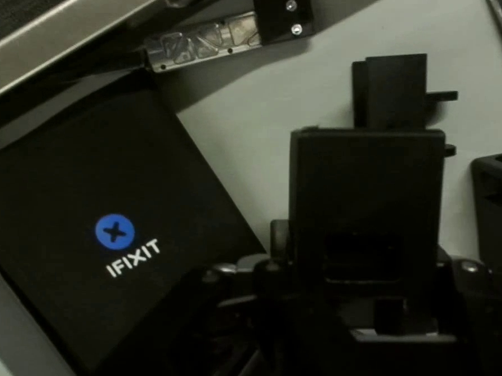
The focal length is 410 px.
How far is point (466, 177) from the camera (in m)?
0.258
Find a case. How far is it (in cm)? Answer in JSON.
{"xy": [96, 193], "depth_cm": 22.4}
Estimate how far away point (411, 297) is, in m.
0.137
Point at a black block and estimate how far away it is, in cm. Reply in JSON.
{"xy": [367, 193], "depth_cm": 13.3}
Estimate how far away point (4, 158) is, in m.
0.215
